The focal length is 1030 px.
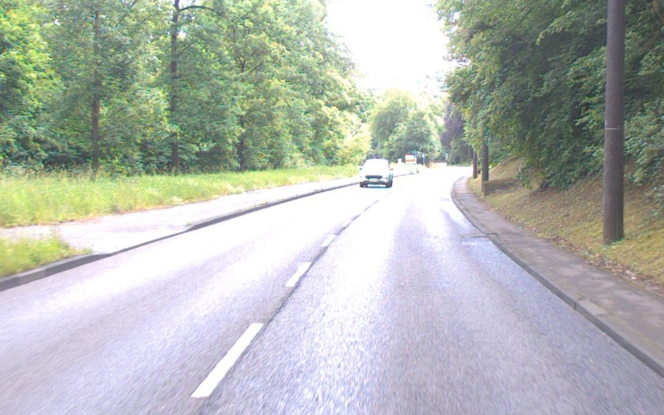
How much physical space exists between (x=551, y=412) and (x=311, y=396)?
1.60m

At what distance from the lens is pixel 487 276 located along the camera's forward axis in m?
14.3

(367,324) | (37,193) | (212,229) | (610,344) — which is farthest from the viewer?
(37,193)

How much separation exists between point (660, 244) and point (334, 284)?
15.4 feet

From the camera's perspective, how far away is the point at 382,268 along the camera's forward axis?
605 inches

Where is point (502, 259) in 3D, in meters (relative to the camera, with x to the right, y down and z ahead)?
(2.77, 0.81, 16.68)

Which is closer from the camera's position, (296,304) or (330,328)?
(330,328)

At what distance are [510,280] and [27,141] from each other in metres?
39.6

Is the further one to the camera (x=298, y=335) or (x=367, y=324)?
(x=367, y=324)

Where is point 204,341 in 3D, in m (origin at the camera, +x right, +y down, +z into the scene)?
(-1.10, 1.10, 9.14)

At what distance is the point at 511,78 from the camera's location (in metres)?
28.1

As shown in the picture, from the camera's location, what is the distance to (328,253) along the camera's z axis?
58.5ft

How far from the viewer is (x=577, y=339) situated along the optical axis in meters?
9.11

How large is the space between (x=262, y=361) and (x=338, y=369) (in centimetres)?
65

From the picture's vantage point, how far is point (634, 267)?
13779 millimetres

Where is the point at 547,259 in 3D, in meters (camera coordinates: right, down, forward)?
(3.29, 0.77, 15.62)

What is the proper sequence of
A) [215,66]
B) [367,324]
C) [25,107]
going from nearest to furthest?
[367,324] < [25,107] < [215,66]

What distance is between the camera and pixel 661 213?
15.9m

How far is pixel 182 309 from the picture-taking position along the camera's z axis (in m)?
11.0

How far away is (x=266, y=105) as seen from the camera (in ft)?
236

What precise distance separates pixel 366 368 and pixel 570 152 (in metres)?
22.0

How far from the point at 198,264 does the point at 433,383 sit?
8.77 meters

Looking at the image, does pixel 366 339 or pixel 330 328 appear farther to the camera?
pixel 330 328
